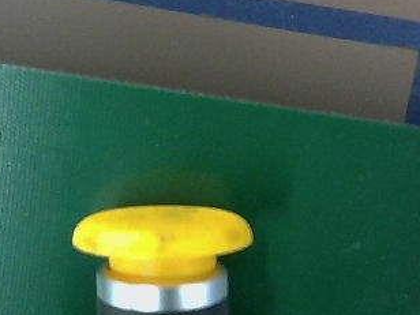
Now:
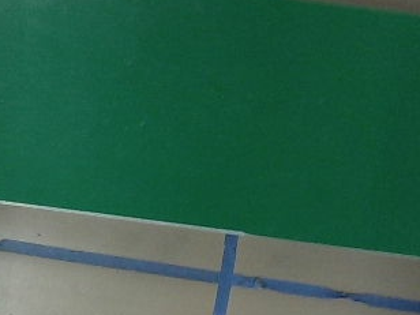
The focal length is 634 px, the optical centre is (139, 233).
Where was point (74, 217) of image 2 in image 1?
out of view
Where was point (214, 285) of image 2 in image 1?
out of view
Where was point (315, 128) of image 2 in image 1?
out of view
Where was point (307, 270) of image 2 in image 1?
out of view
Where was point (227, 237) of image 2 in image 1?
out of view
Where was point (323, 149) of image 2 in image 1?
out of view
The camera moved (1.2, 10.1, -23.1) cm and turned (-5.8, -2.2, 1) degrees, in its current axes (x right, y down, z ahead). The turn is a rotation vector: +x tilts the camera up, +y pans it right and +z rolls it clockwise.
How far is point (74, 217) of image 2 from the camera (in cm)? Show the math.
Match in image 1: out of view, so can't triangulate
Depth ≈ 48.3 cm
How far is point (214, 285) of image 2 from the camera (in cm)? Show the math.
Match in image 1: out of view, so can't triangulate
Depth ≈ 48.7 cm
